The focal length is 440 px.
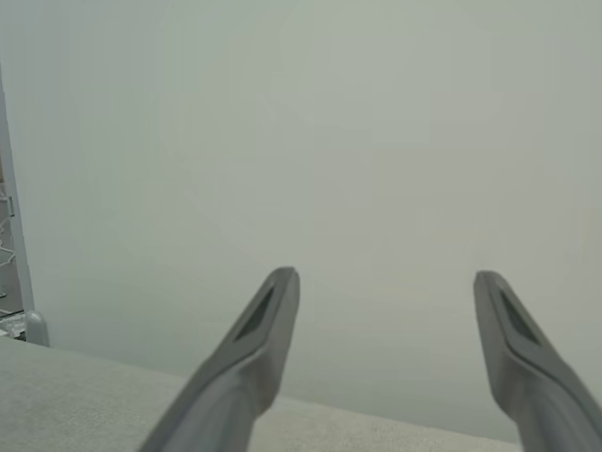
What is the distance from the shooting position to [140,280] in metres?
0.768

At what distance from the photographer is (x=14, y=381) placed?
0.478 meters

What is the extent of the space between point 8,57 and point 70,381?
0.564 meters

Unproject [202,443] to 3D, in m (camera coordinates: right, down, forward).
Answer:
(-0.015, 0.033, 0.069)

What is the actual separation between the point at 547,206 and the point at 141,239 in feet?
1.973

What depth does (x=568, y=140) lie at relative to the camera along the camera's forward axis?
1.550 ft

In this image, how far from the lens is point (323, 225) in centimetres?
61.4

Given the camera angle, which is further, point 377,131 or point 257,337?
point 377,131

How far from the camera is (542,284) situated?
20.40 inches

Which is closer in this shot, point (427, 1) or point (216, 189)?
point (427, 1)

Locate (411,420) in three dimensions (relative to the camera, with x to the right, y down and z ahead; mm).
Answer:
(161, 287, 625)

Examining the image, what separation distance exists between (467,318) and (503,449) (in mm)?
189

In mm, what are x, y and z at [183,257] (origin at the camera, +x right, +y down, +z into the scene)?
(-181, 50, 722)

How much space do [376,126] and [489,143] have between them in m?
0.141

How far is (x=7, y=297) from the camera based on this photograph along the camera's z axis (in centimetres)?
154.6

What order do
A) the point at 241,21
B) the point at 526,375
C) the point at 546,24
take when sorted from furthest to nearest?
the point at 241,21 > the point at 546,24 > the point at 526,375

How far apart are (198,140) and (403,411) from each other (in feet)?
1.618

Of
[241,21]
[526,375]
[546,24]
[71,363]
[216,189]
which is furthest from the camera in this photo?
[216,189]

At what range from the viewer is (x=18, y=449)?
37.7 cm

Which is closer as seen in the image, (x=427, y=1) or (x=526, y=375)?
(x=526, y=375)

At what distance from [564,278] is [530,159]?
15.6 cm

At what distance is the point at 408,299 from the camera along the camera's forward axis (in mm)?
589

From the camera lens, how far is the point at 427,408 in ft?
2.015
